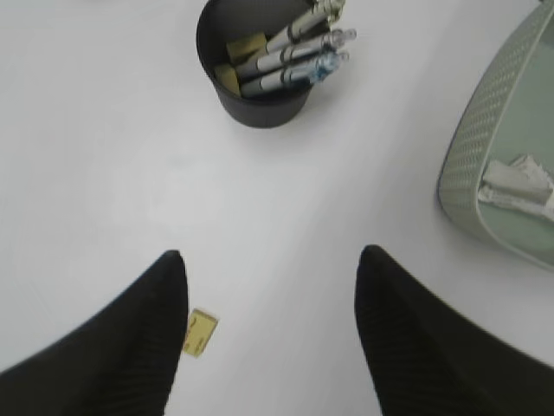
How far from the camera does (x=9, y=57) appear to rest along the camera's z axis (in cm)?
34.7

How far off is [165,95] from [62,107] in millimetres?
83

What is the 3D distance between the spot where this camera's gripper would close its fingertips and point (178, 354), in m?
0.032

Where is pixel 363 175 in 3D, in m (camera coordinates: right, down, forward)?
(0.071, -0.014, 0.354)

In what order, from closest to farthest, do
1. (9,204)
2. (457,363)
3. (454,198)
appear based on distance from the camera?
(457,363), (454,198), (9,204)

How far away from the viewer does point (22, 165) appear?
0.346m

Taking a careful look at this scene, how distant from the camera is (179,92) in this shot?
349mm

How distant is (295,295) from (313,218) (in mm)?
65

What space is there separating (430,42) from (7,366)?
43.7cm

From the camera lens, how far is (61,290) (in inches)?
13.64

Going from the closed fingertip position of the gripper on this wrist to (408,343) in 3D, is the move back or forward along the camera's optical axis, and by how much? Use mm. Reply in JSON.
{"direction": "back", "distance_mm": 38}

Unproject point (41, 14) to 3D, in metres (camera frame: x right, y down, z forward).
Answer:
(-0.194, -0.145, 0.350)

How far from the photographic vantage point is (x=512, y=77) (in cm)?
29.1

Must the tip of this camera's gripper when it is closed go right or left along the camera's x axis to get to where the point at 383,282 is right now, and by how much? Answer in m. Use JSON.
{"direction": "right", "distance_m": 0.025}

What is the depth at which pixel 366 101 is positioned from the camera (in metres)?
0.354

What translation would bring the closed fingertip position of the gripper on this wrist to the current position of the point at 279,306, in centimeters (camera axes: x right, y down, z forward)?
(0.1, 6.9, 23.1)

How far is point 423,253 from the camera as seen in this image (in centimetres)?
35.6

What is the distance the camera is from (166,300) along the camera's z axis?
97 mm

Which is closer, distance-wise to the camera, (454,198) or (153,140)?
(454,198)

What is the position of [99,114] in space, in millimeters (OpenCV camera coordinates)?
(-146, -63, 348)

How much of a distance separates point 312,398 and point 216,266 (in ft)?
0.443

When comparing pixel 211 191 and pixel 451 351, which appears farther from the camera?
pixel 211 191

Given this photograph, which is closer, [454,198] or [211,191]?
[454,198]

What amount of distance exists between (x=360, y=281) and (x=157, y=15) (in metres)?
0.314

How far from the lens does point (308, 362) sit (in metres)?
0.354

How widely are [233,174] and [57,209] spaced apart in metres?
0.144

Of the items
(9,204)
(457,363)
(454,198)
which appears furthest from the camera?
(9,204)
